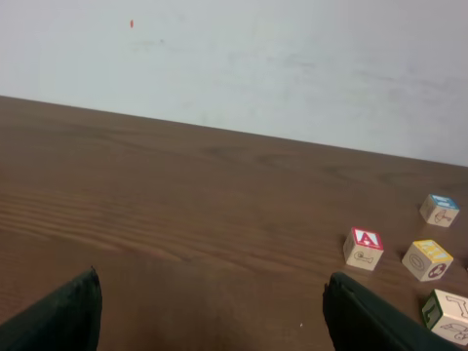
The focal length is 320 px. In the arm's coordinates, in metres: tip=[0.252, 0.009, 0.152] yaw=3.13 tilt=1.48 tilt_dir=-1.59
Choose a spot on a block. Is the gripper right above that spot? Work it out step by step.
Block: at (450, 318)
Where the gripper would land: below the image
Offset right in the image: about 0.220 m
Offset up in the image: about 0.101 m
Image right, in the arm's axes = (cos(yaw), sin(yaw)) = (cos(3.13), sin(3.13)) = (-1.000, 0.012)
Image up, in the arm's axes = (-sin(yaw), cos(yaw)) = (-0.012, -1.000)
Move = offset right * image right + offset up * image up = 0.220 * (-1.000, 0.012) + 0.101 * (-0.012, -1.000) = (-0.221, -0.098) m
Target = tip + move = (0.252, 0.009) + (-0.221, -0.098) = (0.031, -0.089) m
Length of the move = sqrt((-0.221)^2 + (-0.098)^2) = 0.242 m
Lined up (within 0.02 m)? 0.242 >= 0.02, so no
